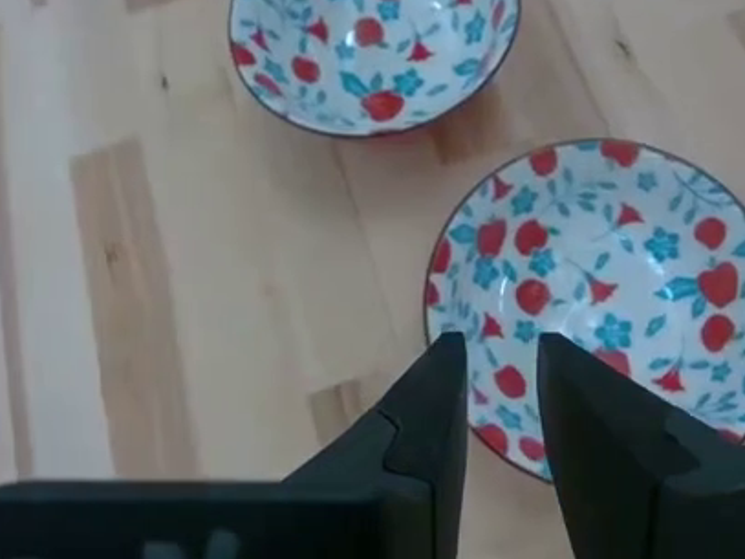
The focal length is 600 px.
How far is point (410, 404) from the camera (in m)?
0.07
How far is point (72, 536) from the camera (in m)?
0.04
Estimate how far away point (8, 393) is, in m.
0.27
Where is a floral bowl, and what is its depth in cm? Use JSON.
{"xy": [374, 8], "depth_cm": 28.8}
